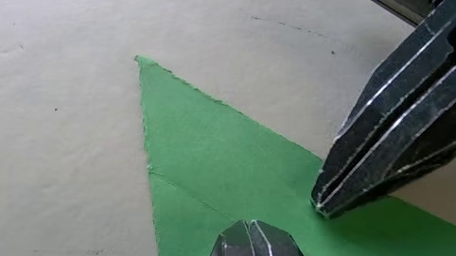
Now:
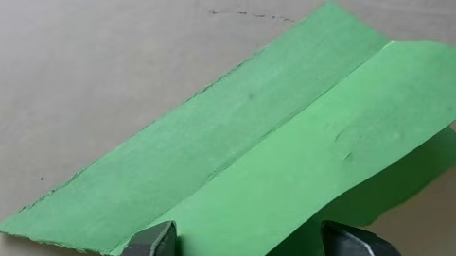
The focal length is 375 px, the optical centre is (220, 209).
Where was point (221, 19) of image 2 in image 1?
[256, 21]
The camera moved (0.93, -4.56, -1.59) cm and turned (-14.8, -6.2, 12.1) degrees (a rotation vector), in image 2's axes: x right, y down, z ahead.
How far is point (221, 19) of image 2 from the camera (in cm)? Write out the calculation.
Same point in image 1: (256, 21)
Lens distortion: small
With the camera's turn undone = (256, 21) rotated by (14.8, 6.2, -12.1) degrees = (248, -134)
Shift in y = -134 - 19 = -153 px
Pixels from centre = -134 - 209 = -343 px
Depth = (focal length * move down - pixels from centre * move ahead) / shift = (375 * (-4.56) - (-343) * (-1.59)) / (-153) = (-1710 - 545.37) / (-153) = -2255.37 / (-153) = 14.7 cm
